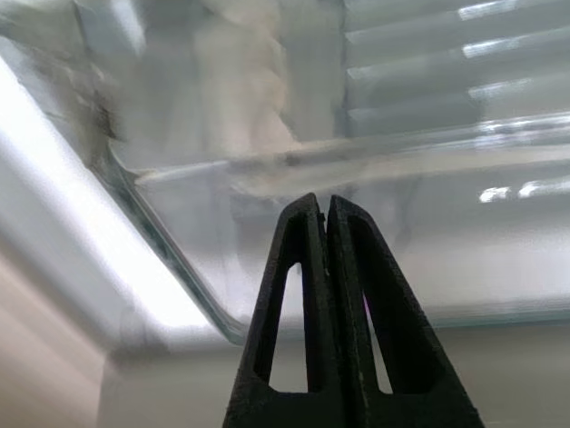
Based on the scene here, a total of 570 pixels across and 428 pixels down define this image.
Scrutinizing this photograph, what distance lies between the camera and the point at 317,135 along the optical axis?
204 mm

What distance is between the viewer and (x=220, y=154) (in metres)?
0.204

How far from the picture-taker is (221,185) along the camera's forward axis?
0.688 ft

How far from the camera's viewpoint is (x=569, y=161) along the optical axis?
0.652 ft

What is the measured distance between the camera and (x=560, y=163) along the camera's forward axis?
19.9cm

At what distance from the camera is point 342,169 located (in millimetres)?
209

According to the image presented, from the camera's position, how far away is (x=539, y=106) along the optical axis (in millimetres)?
193

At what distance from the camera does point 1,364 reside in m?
0.361

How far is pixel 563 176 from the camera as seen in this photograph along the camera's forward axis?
20.0 centimetres
